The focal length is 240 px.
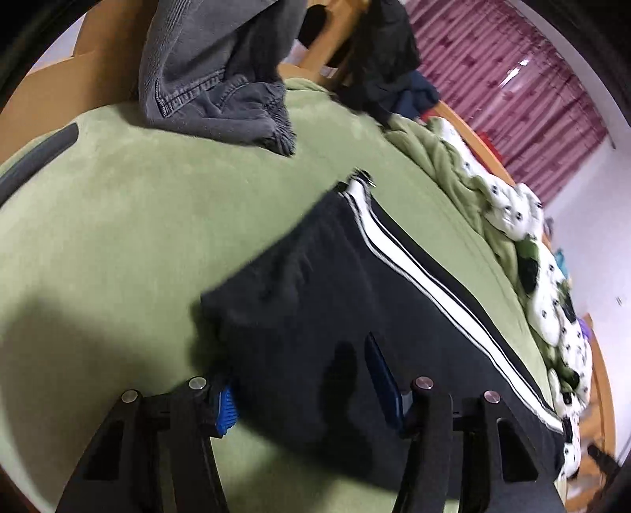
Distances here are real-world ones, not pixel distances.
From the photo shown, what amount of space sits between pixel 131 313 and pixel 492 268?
2.365ft

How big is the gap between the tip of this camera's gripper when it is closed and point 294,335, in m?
0.021

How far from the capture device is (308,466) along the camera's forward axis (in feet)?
0.274

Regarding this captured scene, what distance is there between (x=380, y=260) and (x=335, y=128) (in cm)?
31.9

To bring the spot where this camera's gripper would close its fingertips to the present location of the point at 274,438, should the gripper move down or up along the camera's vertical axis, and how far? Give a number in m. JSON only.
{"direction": "down", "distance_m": 0.035}

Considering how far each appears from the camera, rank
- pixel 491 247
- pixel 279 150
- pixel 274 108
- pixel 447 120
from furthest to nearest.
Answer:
1. pixel 447 120
2. pixel 491 247
3. pixel 274 108
4. pixel 279 150

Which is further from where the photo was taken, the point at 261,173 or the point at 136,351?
the point at 261,173

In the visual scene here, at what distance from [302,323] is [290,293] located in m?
0.016

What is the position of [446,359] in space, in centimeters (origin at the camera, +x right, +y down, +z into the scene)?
(11.5, 7.3, 17.5)

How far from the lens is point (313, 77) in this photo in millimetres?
489

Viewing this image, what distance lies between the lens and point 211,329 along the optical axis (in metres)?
0.094

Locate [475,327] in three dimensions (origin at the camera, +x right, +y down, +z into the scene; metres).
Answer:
(0.187, 0.060, 0.227)

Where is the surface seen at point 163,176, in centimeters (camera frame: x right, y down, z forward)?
(-8.8, -5.9, 11.7)

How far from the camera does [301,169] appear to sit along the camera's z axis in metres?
0.228

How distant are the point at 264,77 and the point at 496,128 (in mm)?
2393

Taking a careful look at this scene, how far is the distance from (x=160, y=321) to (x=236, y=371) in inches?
1.44

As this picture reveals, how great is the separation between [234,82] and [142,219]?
242 mm

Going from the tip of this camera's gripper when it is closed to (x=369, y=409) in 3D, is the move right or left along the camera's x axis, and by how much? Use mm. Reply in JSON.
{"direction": "right", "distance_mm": 30}

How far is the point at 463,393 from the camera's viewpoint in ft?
0.543

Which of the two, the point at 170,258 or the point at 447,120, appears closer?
the point at 170,258

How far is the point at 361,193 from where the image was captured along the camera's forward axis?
199 mm

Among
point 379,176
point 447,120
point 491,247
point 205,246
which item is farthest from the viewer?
point 447,120

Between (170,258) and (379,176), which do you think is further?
(379,176)

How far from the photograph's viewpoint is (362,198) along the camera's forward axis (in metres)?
0.198

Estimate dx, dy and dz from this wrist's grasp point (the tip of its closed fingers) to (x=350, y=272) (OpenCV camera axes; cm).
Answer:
(2.6, -3.6, 2.8)

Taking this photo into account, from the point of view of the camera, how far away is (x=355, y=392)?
11.2 cm

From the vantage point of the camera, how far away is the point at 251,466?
0.072 m
